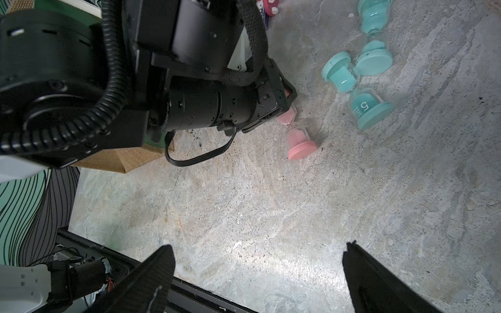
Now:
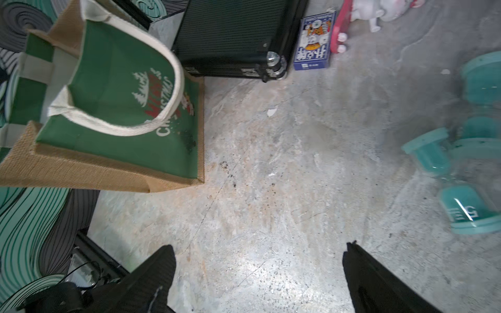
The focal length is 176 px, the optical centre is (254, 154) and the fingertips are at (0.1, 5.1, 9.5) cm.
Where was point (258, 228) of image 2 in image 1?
[223, 175]
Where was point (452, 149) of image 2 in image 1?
[354, 68]
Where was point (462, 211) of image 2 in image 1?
[360, 107]
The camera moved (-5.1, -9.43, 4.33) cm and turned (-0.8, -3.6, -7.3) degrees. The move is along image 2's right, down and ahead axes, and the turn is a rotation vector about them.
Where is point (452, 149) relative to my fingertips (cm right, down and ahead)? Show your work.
Match in image 1: (354, 68)
Lens distortion: small, but non-square pixels can throw off triangulation
Depth ≈ 20.2 cm
Right of the camera = (x − centre x) × depth ÷ focal length = (452 − 254) × 20.2 ÷ 176 = 22.7 cm
Down from the camera = (y − centre y) × depth ÷ focal length = (149 − 154) × 20.2 ÷ 176 = -0.6 cm
From the fingertips = (right, down, depth) − fingertips = (22.7, -0.6, 20.2) − (0.1, 5.1, 9.5) = (22.6, -5.7, 10.7) cm
Is that point where the fingertips would close? no
